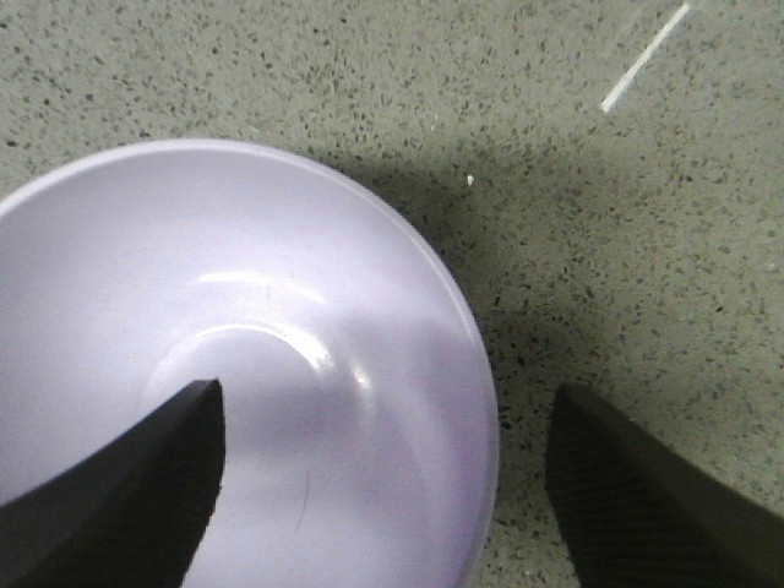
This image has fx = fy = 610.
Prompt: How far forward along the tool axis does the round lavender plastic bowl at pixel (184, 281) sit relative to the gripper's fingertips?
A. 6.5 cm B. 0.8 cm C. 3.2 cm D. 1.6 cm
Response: A. 6.5 cm

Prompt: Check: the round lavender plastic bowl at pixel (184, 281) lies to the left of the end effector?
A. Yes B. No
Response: A. Yes

